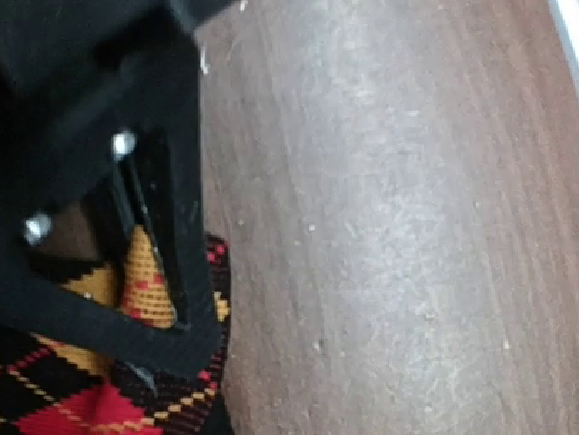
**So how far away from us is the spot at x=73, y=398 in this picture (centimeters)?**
Maybe 12 cm.

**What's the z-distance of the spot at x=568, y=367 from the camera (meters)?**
About 0.16 m from the camera.

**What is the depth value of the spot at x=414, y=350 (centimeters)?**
It's 15 cm away.

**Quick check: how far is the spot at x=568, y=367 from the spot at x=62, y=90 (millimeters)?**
approx 184 mm

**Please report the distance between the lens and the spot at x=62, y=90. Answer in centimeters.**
I'd say 6 cm.

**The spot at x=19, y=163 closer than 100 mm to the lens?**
yep

